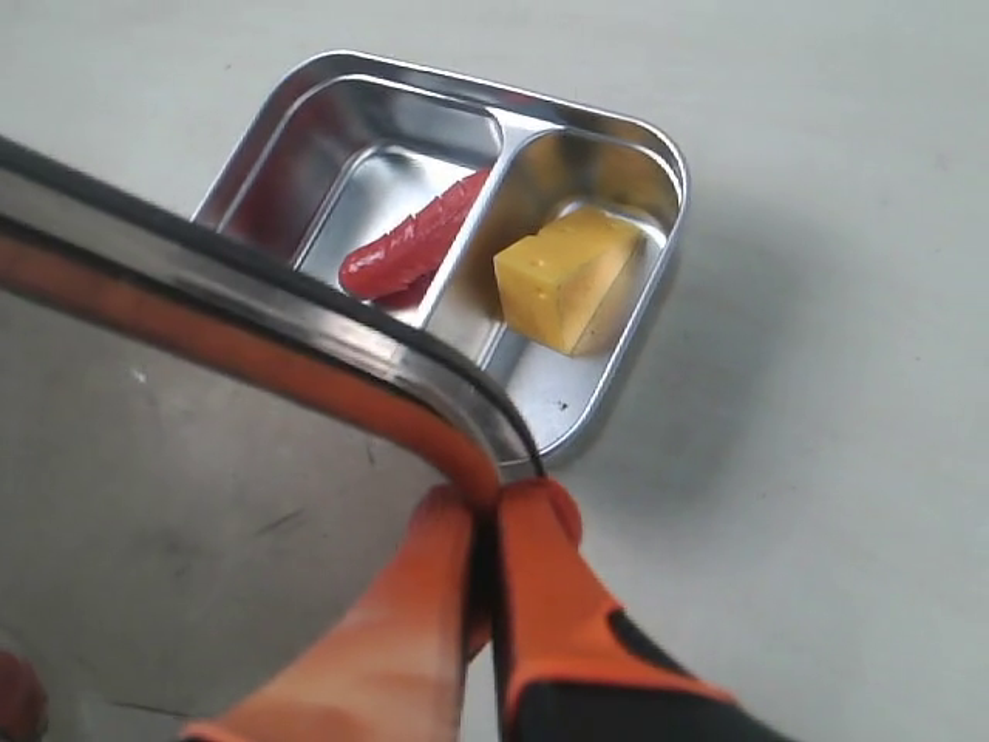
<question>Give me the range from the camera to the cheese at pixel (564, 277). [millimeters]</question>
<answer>Roughly 308 millimeters</answer>
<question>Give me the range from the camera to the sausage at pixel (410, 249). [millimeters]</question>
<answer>Roughly 357 millimeters</answer>
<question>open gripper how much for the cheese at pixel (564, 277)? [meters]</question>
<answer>Roughly 0.046 meters</answer>
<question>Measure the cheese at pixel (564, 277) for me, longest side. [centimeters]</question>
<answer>Roughly 6.9 centimeters</answer>
